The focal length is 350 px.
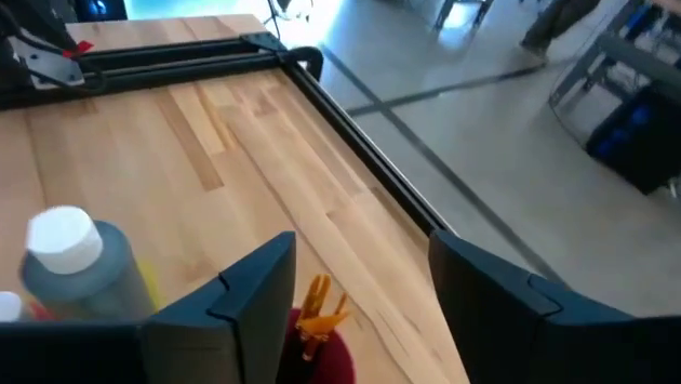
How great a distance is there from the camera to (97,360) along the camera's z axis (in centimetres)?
3.5

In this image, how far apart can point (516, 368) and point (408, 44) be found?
2895 millimetres

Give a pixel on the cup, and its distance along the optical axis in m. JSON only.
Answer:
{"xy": [317, 359], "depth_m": 0.209}

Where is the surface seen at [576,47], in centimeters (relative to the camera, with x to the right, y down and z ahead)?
(235.0, -144.2, 347.2)

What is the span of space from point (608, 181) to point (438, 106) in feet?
3.717

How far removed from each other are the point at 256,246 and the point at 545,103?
9.346ft

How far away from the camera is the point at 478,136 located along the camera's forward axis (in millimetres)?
2118

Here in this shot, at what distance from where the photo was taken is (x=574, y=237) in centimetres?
176.9

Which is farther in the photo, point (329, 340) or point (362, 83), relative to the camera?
point (362, 83)

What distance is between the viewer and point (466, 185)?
1.818 metres

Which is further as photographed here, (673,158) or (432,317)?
(673,158)

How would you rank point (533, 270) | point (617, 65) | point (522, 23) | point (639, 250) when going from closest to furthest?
1. point (533, 270)
2. point (639, 250)
3. point (617, 65)
4. point (522, 23)

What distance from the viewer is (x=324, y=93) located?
21.63 inches

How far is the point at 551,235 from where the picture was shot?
174.1 centimetres

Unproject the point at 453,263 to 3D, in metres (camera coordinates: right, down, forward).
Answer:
(0.029, 0.018, 0.092)

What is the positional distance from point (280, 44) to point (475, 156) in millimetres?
1642

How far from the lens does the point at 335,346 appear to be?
0.206m

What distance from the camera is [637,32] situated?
2.301 metres
